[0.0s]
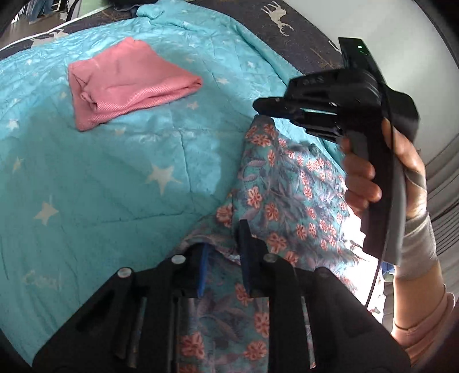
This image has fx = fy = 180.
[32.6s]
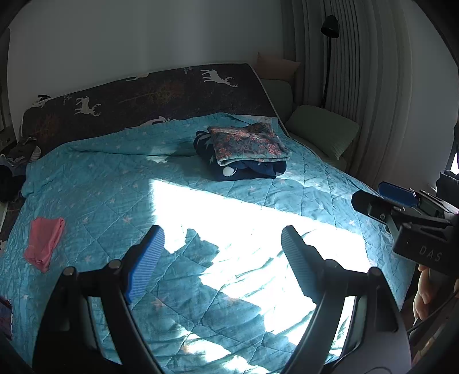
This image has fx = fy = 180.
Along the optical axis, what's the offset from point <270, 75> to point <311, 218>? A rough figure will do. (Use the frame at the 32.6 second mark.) -81cm
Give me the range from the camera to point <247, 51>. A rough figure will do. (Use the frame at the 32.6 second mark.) 113cm
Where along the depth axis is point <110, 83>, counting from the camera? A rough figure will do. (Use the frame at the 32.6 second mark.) 88cm
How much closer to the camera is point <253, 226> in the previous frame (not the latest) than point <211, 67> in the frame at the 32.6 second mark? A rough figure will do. 95cm
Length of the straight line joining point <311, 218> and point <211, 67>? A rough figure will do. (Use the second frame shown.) 119cm
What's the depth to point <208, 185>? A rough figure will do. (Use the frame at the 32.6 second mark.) 47cm
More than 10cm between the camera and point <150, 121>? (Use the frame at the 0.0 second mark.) yes
